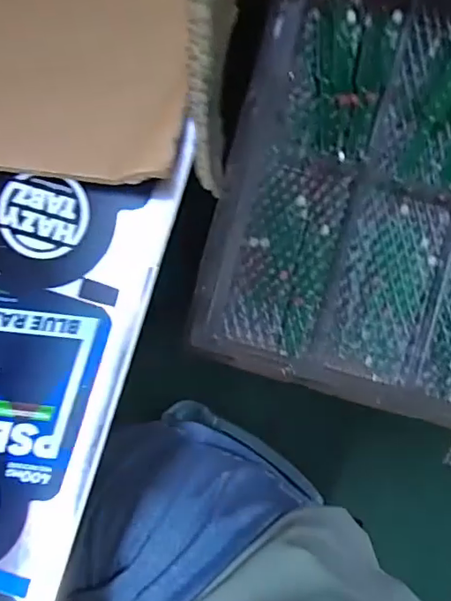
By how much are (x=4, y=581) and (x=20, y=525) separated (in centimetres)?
2.7

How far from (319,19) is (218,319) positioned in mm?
311

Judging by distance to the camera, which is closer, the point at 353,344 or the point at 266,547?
the point at 266,547

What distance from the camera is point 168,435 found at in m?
0.512

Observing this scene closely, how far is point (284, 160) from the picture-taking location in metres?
0.608

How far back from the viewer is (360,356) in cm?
58.2

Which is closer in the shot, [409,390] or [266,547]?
[266,547]

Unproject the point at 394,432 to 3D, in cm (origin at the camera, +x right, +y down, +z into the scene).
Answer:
(34.7, 29.2, 116.6)

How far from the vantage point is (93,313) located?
0.871ft

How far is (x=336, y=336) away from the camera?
0.581 meters

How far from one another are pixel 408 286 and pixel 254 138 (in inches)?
8.47

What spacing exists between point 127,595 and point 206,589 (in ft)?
0.209

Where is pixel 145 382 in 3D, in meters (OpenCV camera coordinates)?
(-0.160, 0.171, 1.052)

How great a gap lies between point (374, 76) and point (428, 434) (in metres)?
0.781

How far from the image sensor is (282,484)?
51.1cm

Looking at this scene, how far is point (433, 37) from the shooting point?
0.628m

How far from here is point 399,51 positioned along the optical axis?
62.2 cm

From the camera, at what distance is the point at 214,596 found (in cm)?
38.3

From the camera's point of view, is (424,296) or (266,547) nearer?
(266,547)

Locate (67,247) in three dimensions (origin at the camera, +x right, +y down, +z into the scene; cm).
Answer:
(-7.8, -2.2, 26.8)

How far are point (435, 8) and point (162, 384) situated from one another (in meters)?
0.711
